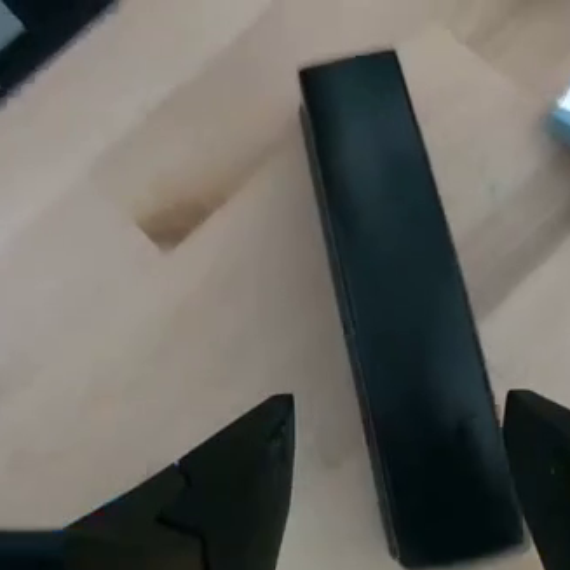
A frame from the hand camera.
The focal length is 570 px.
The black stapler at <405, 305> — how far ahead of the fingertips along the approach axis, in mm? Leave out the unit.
35
